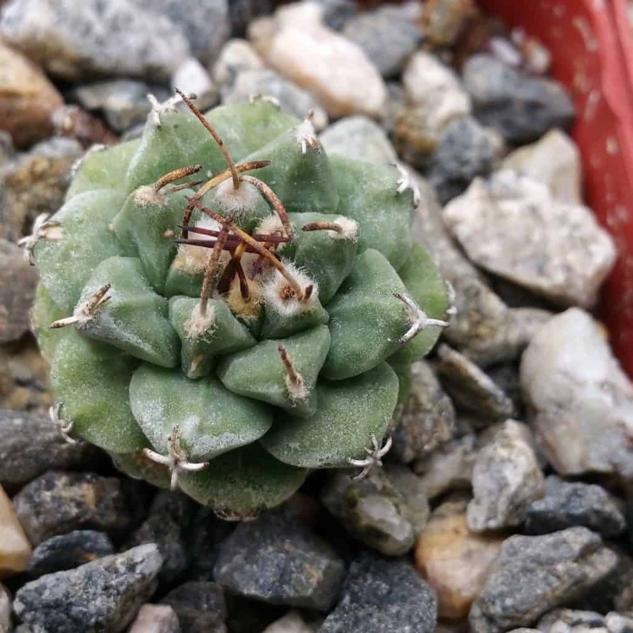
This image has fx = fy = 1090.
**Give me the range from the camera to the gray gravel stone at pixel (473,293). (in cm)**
10.9 centimetres

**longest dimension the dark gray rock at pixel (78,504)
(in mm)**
11 millimetres

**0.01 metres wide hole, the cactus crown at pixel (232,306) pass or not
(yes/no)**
no

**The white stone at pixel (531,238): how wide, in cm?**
1.0 centimetres

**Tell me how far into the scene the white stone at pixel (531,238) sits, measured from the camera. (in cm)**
11.5 centimetres

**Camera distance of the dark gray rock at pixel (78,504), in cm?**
9.2 centimetres

